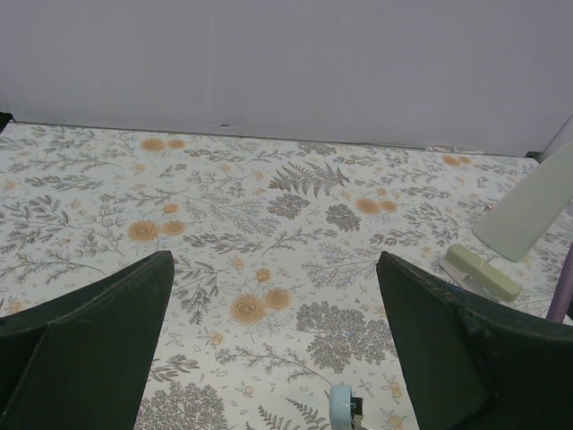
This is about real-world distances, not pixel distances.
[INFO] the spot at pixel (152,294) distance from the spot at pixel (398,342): 9.1 cm
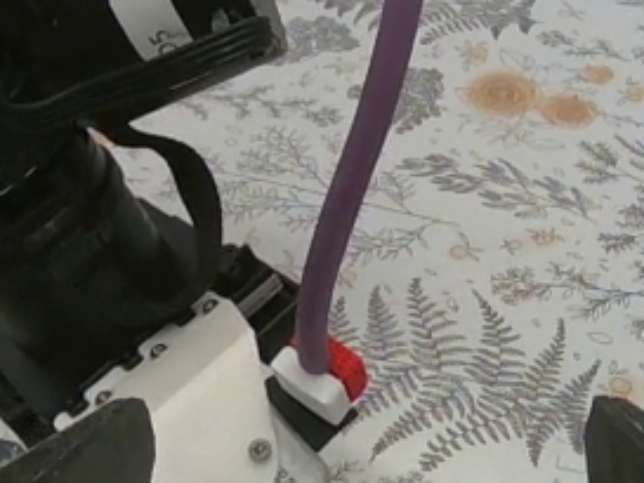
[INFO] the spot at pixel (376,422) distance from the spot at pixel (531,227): 13.5 cm
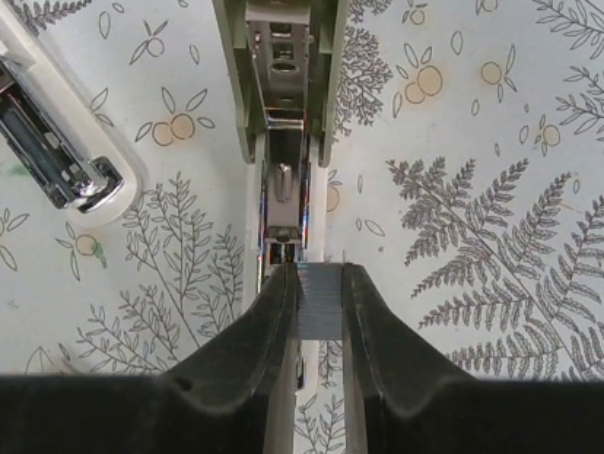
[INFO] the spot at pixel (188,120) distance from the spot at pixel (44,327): 9.8 cm
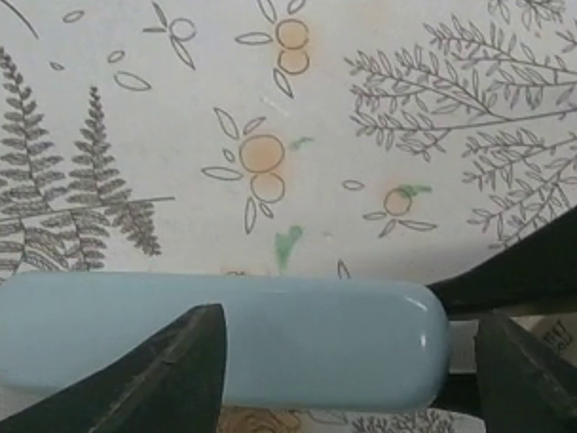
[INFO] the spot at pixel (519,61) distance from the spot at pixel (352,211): 7.3 cm
